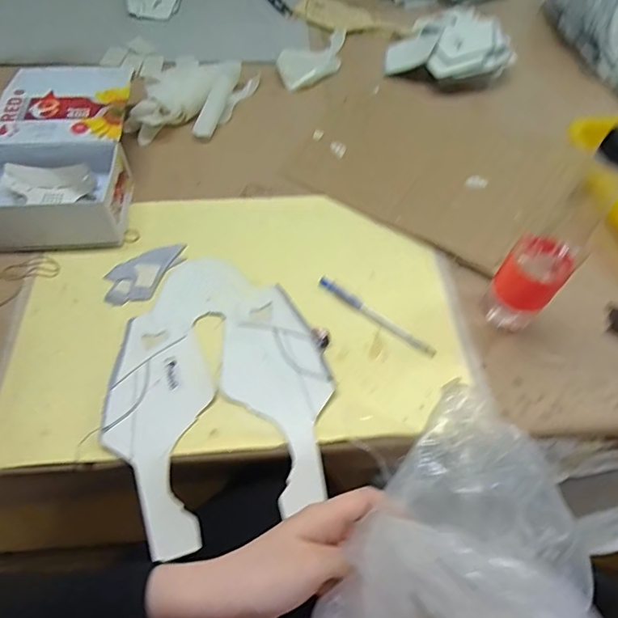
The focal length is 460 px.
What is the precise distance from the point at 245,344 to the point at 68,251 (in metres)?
0.24

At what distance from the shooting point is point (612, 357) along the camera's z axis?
1.501 feet

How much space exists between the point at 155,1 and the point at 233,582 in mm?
883

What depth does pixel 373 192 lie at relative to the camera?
56.6cm

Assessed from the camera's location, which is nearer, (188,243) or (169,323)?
(169,323)

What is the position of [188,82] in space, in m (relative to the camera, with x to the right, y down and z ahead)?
(-0.166, -0.314, 0.637)

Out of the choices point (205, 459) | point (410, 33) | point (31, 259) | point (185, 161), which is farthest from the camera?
point (410, 33)

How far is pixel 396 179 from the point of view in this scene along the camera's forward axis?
56.9 centimetres

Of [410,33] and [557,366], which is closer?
[557,366]

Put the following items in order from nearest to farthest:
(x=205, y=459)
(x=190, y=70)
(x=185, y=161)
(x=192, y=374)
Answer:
(x=205, y=459) < (x=192, y=374) < (x=185, y=161) < (x=190, y=70)

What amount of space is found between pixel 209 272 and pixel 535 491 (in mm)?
359

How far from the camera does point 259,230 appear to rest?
1.735 ft

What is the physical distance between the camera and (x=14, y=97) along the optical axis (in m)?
0.54

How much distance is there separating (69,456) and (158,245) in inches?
9.44

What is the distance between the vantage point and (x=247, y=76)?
2.205 ft

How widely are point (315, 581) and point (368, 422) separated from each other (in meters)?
0.15

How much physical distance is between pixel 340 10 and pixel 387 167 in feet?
1.37

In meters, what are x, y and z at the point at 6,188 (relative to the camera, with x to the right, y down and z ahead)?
(-0.339, -0.135, 0.516)

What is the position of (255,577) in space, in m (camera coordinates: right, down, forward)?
(-0.034, 0.168, 0.287)

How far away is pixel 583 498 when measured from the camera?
0.57 m

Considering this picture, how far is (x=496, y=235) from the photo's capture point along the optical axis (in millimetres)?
538

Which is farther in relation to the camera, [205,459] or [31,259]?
[31,259]

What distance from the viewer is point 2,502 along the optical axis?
20.23 inches
